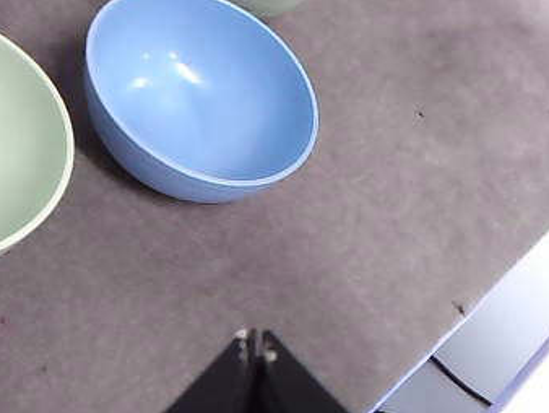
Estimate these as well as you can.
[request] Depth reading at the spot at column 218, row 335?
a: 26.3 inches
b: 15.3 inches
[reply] b
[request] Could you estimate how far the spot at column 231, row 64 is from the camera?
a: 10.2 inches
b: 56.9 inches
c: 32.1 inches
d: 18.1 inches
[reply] d
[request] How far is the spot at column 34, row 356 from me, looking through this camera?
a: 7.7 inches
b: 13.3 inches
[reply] b
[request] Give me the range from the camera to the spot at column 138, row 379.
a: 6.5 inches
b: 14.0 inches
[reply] b
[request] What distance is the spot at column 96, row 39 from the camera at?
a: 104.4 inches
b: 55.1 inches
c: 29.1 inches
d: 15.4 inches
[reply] d
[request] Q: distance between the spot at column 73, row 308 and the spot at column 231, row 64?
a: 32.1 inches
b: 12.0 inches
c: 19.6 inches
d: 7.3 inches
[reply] d
